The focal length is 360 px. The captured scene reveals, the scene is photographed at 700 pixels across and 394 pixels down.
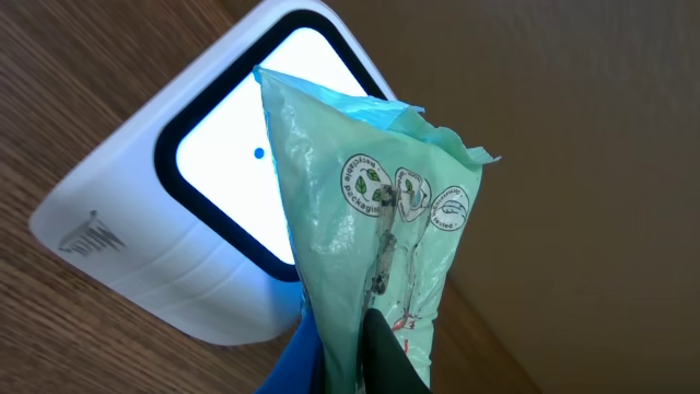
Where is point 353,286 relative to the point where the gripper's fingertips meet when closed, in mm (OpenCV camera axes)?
(2, -15, -15)

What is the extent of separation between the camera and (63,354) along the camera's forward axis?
134 millimetres

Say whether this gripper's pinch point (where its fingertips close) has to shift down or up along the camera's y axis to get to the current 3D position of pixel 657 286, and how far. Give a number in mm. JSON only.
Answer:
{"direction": "down", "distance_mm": 27}

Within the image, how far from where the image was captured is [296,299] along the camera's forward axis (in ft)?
0.447

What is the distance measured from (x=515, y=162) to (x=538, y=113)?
1.43 inches

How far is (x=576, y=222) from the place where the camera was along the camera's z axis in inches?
9.03

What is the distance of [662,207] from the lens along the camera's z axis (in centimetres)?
19.8

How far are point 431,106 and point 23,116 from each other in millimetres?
192

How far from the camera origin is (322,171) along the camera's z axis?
79 mm

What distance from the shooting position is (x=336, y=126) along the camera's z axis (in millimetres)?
80

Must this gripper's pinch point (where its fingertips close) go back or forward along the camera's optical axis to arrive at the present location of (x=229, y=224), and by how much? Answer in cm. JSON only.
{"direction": "forward", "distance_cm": 2.5}

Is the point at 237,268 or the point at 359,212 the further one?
the point at 237,268

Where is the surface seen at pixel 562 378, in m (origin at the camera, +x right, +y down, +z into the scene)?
(0.242, 0.204, 0.393)

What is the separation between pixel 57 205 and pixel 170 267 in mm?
36

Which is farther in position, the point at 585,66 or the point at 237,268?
the point at 585,66

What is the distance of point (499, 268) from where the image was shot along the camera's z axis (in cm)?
29.6

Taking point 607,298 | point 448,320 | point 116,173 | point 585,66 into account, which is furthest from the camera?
point 448,320

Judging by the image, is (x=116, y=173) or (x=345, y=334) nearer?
(x=345, y=334)

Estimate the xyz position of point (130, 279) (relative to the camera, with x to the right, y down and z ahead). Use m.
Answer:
(-0.074, 0.029, 0.121)

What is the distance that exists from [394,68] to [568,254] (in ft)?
0.597

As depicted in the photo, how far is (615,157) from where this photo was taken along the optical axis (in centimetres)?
18.8

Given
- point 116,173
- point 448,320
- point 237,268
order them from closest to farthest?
1. point 116,173
2. point 237,268
3. point 448,320

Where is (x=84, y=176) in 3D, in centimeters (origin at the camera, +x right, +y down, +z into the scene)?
(-7.4, -0.5, 9.9)

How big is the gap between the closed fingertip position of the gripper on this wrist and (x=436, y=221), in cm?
3.7

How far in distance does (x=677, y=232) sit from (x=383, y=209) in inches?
8.75

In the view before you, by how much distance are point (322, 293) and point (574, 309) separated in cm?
30.3

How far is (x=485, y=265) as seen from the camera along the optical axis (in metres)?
0.299
